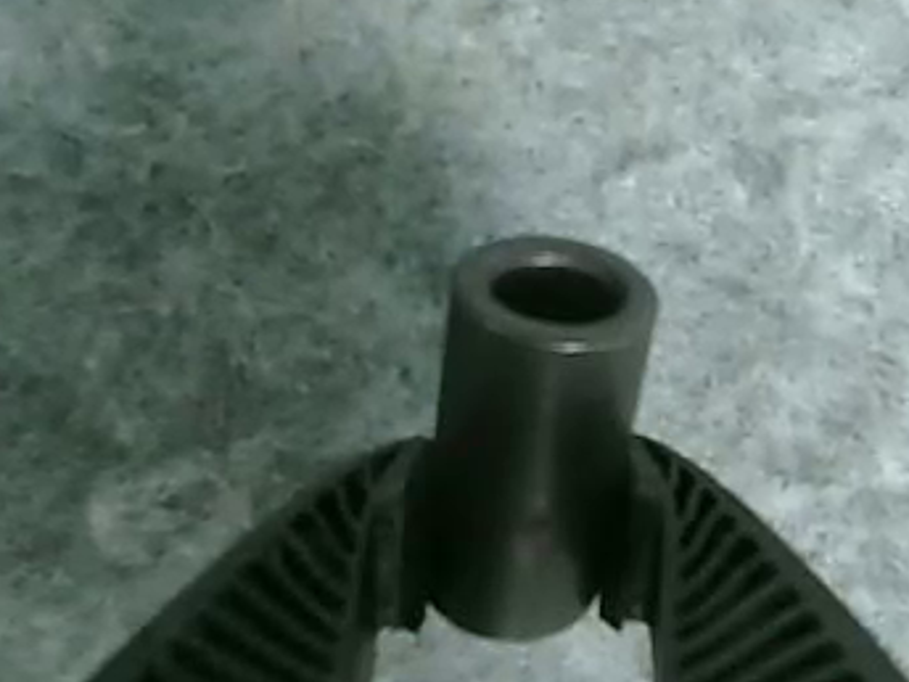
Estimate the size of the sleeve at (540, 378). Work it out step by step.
Actual size ≈ 4.0 cm
Endpoints: (503, 637), (560, 239)
Size in pixels = √((560 - 503)² + (637 - 239)²) = 402 px
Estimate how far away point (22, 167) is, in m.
0.149
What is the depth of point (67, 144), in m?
0.150
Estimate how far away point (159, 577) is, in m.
0.139
